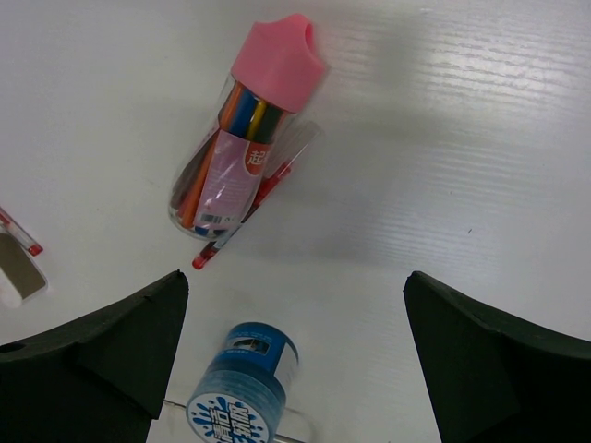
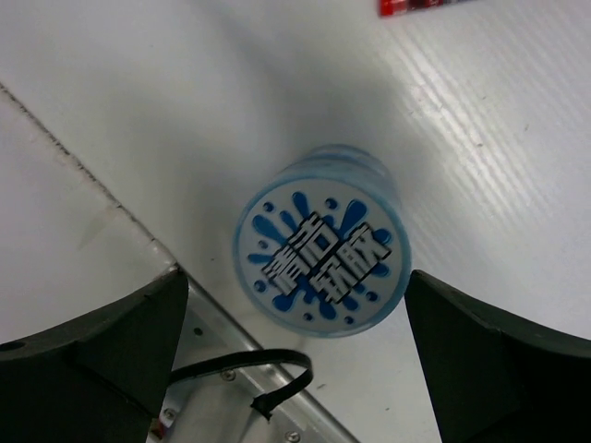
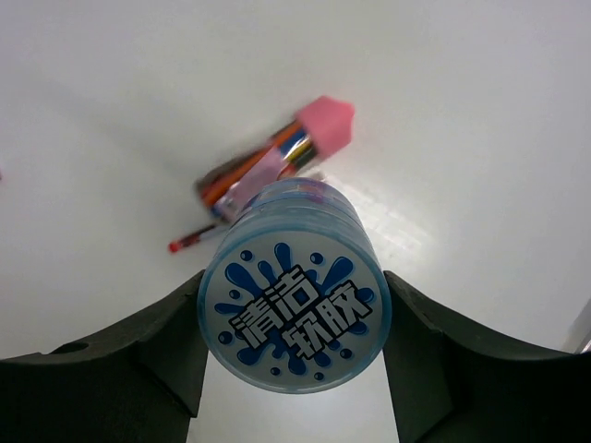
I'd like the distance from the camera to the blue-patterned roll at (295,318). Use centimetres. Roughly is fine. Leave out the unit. 11
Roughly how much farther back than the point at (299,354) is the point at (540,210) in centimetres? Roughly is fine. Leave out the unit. 19
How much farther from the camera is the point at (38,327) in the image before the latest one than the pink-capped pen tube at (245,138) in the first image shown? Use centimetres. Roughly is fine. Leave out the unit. 6
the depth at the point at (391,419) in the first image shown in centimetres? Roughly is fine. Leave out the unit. 30
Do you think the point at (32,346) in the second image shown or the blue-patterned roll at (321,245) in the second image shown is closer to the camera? point at (32,346) in the second image shown
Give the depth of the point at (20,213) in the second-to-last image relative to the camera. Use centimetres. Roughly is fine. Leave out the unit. 22
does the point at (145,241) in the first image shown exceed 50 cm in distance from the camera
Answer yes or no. No
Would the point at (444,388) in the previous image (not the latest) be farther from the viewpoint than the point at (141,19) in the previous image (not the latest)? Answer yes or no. No
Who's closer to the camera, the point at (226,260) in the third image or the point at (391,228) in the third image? point at (226,260) in the third image
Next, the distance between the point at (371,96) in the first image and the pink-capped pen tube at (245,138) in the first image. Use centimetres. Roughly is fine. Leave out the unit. 8
